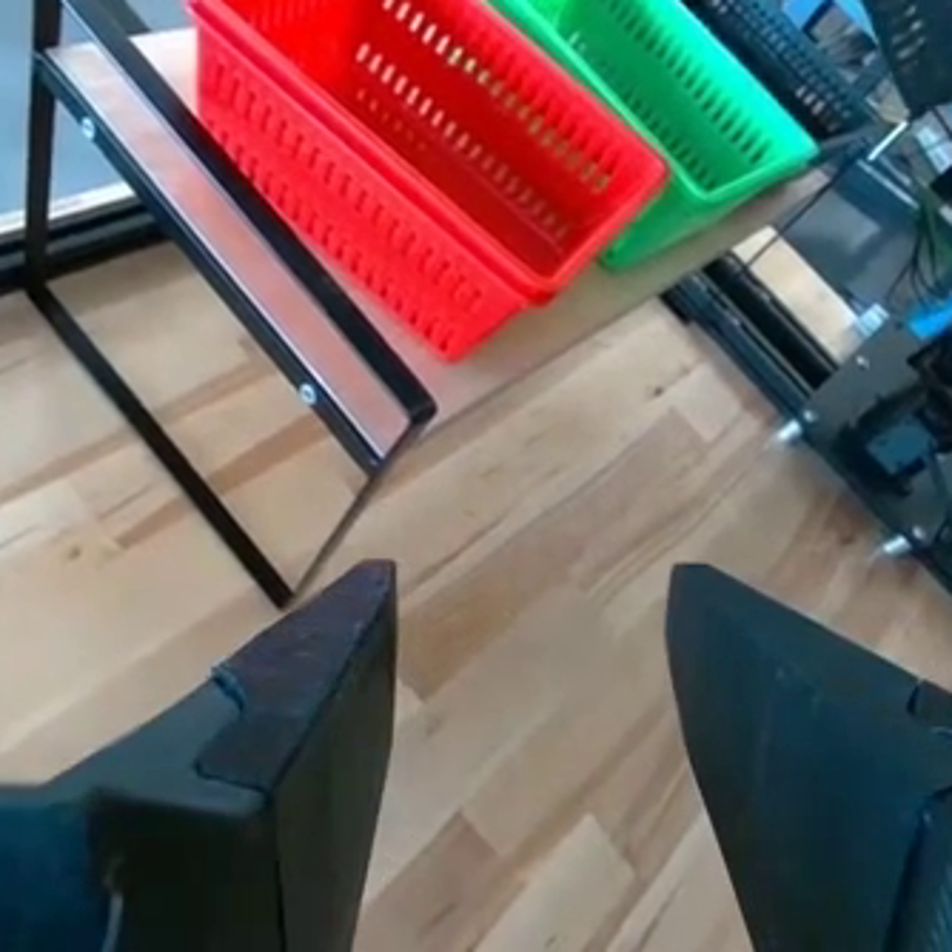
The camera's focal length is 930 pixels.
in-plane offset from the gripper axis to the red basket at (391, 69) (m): left: 0.040; up: 0.071
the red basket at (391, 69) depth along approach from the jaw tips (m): 0.293
